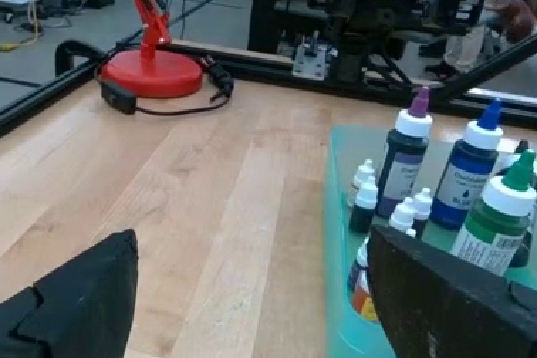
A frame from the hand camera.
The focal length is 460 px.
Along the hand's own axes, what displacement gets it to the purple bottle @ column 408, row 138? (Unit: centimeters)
14.9 to the right, 5.3 down, 25.0 forward
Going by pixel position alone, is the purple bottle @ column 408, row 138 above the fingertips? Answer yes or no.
Yes
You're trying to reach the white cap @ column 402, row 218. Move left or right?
right
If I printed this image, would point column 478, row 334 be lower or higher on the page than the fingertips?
Lower
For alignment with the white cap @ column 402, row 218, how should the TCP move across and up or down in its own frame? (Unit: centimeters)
14.1 to the right, 10.7 down
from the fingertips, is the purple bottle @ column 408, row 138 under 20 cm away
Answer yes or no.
No
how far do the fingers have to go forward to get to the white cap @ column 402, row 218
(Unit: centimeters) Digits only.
22.0
